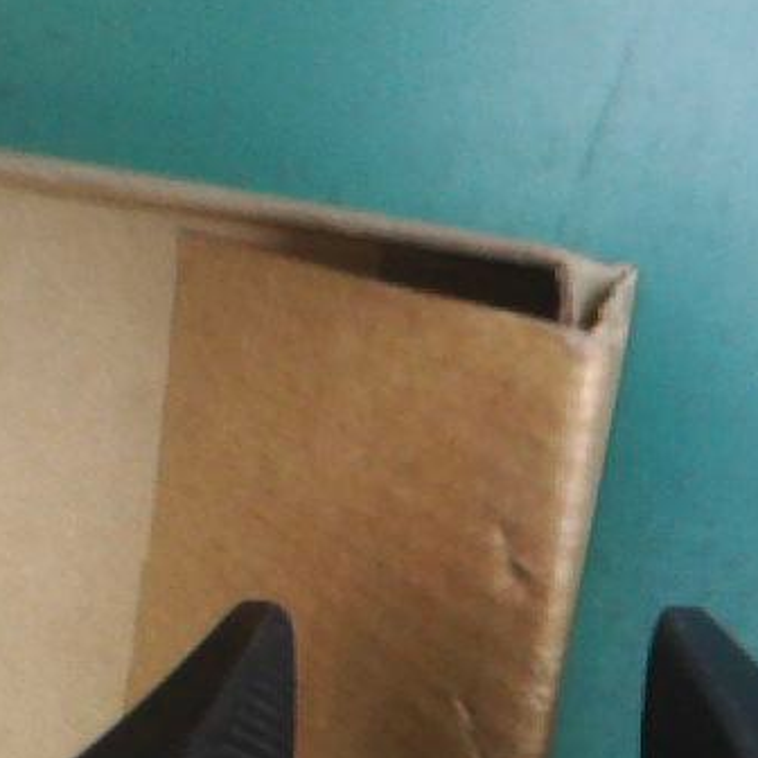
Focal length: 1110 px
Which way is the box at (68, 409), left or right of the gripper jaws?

left

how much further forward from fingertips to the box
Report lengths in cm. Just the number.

11.0

